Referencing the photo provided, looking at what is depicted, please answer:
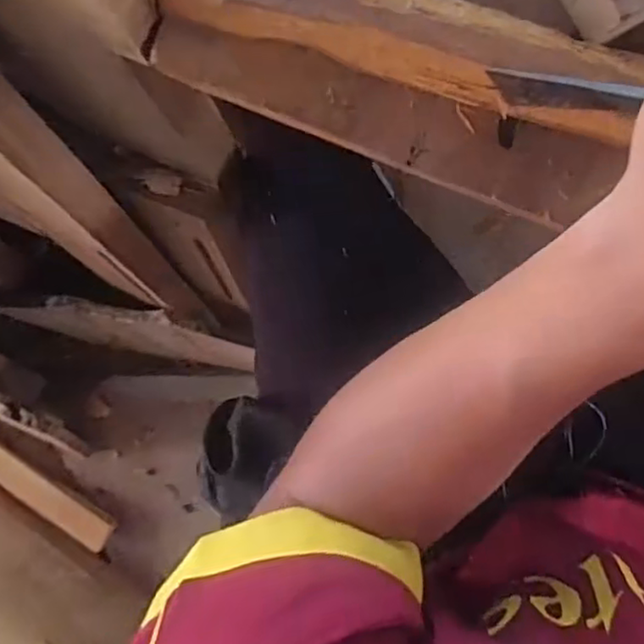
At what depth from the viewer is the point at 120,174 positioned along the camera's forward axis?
1.864 ft

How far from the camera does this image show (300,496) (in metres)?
0.291

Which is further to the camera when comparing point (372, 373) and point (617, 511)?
point (617, 511)

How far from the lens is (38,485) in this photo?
105.6 cm

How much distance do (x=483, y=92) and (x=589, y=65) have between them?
0.164ft

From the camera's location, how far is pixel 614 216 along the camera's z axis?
0.182 m

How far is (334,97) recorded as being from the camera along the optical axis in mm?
293

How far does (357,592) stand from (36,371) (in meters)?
0.846

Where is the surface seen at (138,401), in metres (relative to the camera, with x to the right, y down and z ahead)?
(-0.256, 0.103, 1.023)

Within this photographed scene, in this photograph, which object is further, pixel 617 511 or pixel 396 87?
pixel 617 511

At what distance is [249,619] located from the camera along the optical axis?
253 millimetres

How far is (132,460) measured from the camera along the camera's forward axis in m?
1.038

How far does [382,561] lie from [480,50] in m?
0.218

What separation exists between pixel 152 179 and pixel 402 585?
1.327ft

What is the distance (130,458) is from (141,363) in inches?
5.58

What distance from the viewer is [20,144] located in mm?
415

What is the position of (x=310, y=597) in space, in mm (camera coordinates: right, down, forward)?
(-1, 97, 257)

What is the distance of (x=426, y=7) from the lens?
26.2 centimetres

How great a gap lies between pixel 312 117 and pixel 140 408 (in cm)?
79.8

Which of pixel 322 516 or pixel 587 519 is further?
pixel 587 519

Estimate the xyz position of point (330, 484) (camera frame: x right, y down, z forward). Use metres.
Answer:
(0.007, 0.065, 0.285)
